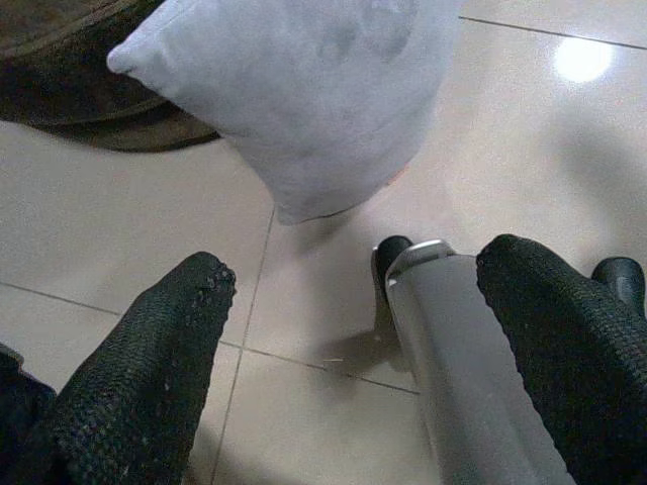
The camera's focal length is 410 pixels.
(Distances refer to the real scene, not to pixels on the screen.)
point (125, 61) to point (368, 437) straight line = 58.1 centimetres.
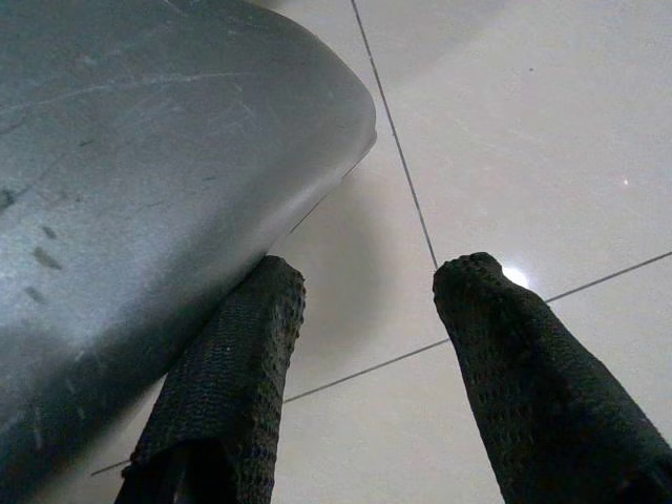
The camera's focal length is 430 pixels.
point (390, 53) to point (539, 58) straight line = 19.7 centimetres.
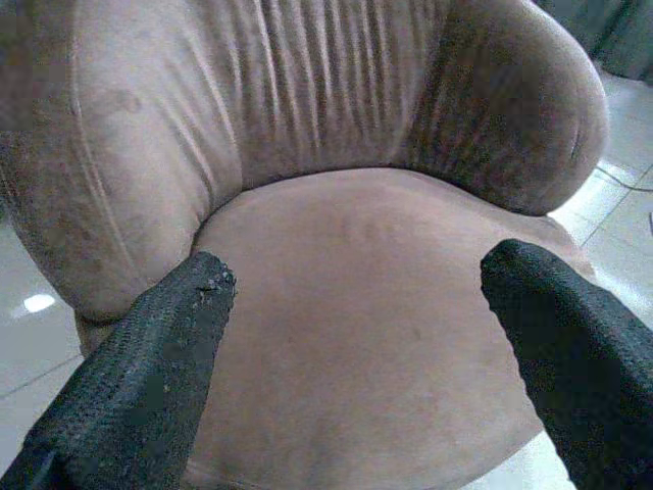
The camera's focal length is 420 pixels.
point (472, 108) to point (400, 131) straight line = 13.4 centimetres.
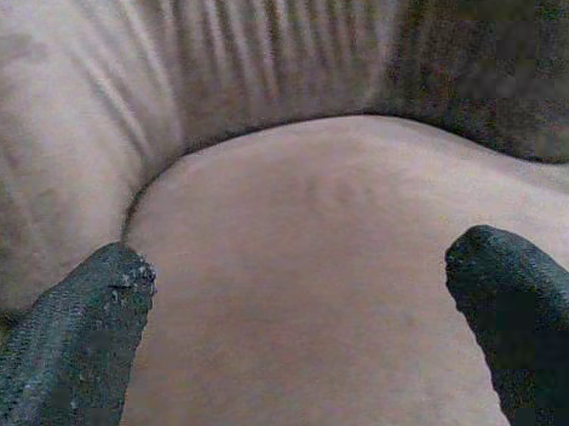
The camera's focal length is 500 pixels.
point (403, 103) to point (76, 401) straight line = 78.7 centimetres.
